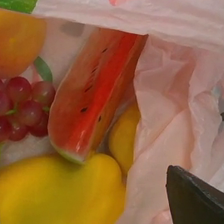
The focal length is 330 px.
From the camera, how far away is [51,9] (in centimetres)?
13.5

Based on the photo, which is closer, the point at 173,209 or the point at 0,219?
the point at 173,209

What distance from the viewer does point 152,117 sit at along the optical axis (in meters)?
0.201

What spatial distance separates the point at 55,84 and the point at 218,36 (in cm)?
13.2

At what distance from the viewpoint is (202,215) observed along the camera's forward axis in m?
0.103

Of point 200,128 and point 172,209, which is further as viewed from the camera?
point 200,128

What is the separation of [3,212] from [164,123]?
0.356 ft

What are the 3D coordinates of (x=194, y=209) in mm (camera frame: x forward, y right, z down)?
(111, 28, 33)

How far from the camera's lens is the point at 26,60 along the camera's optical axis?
217 mm

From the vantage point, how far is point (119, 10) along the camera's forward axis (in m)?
0.145

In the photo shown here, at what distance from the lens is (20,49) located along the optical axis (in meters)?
0.206

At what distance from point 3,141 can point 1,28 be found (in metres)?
0.075

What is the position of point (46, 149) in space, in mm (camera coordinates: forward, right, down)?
(240, -49, 28)

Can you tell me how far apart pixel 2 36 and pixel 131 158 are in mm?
113

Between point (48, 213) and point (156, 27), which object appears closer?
point (156, 27)

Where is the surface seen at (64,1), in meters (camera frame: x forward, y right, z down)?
(0.137, -0.020, -0.047)

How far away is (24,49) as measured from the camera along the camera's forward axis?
8.21 inches

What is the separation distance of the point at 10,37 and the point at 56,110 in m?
0.053

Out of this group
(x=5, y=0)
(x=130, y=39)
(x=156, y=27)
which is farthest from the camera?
(x=130, y=39)

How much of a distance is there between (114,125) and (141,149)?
0.115 ft

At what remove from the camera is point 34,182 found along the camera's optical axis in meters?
0.186

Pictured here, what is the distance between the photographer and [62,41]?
256mm

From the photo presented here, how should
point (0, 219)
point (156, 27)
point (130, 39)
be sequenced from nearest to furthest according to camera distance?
point (156, 27), point (0, 219), point (130, 39)
